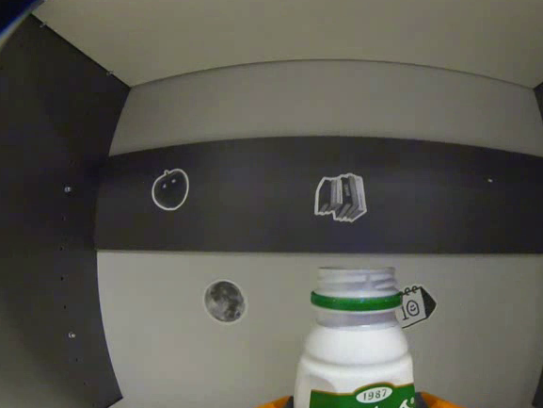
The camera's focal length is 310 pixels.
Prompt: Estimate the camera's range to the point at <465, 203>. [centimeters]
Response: The image puts the point at <465, 203> at a depth of 22.9 centimeters.

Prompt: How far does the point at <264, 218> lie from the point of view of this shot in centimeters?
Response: Measured from the camera, the point at <264, 218> is 26.5 centimeters away.

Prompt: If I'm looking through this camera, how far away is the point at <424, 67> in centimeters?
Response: The point at <424, 67> is at a depth of 26.5 centimeters.

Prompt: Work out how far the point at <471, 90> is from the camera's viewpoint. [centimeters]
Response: The range from the camera to the point at <471, 90> is 24.9 centimeters.

